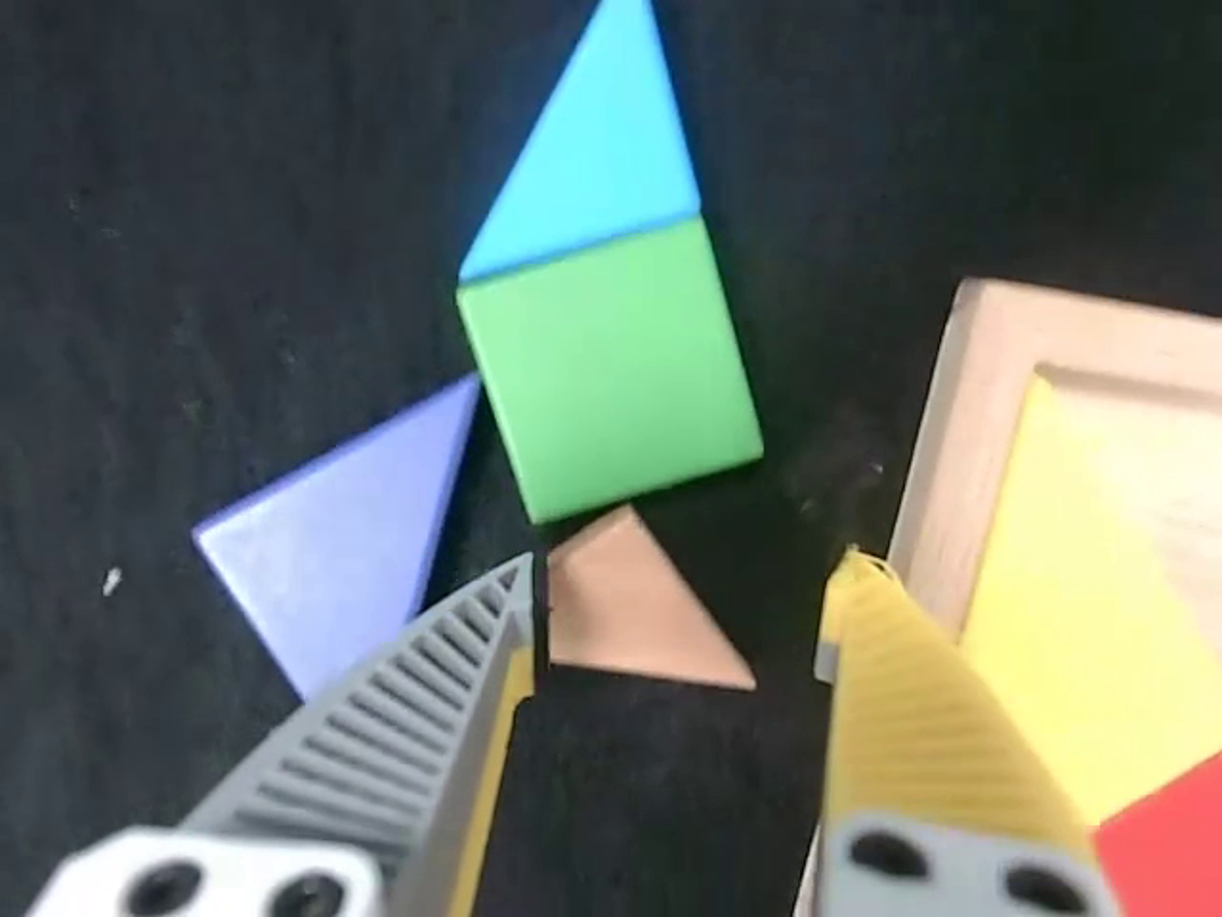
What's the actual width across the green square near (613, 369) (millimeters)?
34 mm wide.
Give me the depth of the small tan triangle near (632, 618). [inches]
It's roughly 4.9 in from the lens.
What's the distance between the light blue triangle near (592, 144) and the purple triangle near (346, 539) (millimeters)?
My estimate is 62 mm.
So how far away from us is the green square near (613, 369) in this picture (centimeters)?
Looks like 11.6 cm.
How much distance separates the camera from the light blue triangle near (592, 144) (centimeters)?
Its depth is about 11.0 cm.
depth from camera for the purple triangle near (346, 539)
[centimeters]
Approximately 12.1 cm.
